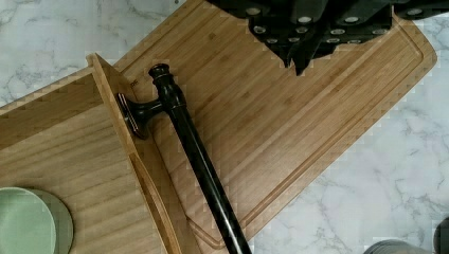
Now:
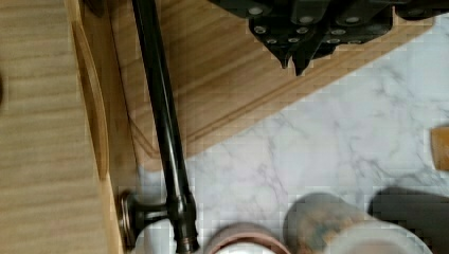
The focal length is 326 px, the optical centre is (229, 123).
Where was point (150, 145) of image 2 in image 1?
[211, 237]
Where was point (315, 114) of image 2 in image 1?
[354, 168]
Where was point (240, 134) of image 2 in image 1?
[291, 205]
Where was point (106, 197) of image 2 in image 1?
out of view
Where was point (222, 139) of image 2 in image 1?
[276, 213]
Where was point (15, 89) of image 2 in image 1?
[83, 218]
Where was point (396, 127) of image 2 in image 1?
[434, 159]
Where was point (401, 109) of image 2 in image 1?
[433, 141]
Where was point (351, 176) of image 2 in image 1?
[407, 217]
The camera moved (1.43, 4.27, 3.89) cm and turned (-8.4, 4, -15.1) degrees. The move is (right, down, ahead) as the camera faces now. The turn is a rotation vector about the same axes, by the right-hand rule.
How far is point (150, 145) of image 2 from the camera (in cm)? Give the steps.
Match in image 1: (211, 237)
Lens distortion: small
With the camera's turn undone = (211, 237) rotated by (8.4, -4, 15.1) degrees = (167, 176)
Parallax in y = 176 - 145 = 31 px
Pixels from centre = 176 - 123 = 53 px
Depth = (focal length · move down - pixels from centre · move ahead) / parallax = (326 · 4.27 - 53 · 3.89) / 31 = (1392.02 - 206.17) / 31 = 1185.85 / 31 = 38.3 cm
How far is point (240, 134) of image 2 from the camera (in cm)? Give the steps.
Match in image 1: (291, 205)
Lens distortion: small
With the camera's turn undone = (291, 205) rotated by (8.4, -4, 15.1) degrees = (250, 165)
Parallax in y = 165 - 134 = 31 px
Pixels from centre = 165 - 123 = 42 px
Depth = (focal length · move down - pixels from centre · move ahead) / parallax = (326 · 4.27 - 42 · 3.89) / 31 = (1392.02 - 163.38) / 31 = 1228.64 / 31 = 39.6 cm
